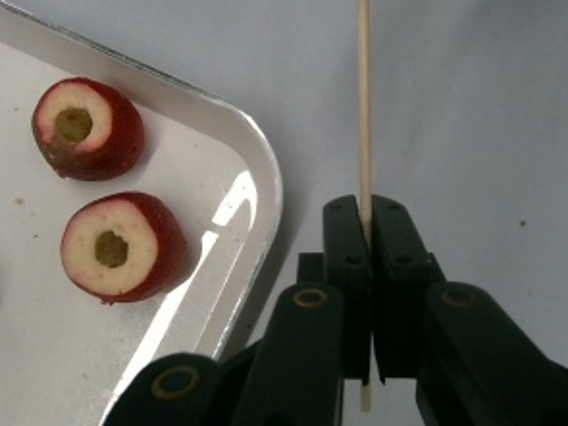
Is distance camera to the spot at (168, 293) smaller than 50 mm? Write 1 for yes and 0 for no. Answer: 0
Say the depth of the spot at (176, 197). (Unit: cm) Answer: around 13.5 cm
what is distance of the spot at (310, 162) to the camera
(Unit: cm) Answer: around 13.7 cm
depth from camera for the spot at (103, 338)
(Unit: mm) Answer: around 132 mm
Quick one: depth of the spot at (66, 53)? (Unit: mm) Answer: around 133 mm
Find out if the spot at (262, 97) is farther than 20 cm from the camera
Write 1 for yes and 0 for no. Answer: 0
